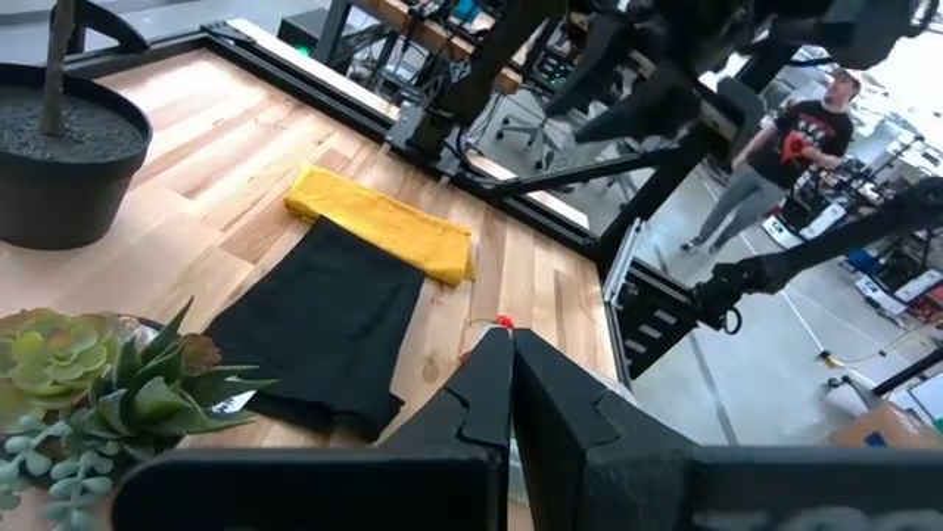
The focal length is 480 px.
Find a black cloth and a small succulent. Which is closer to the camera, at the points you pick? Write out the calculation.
Black cloth: pixel (316, 325), depth ≈ 43.8 cm
Small succulent: pixel (61, 348), depth ≈ 24.9 cm
Depths: 24.9 < 43.8
Closer: small succulent
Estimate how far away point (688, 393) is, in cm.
241.6
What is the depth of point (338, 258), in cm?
51.5
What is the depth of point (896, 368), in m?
3.707
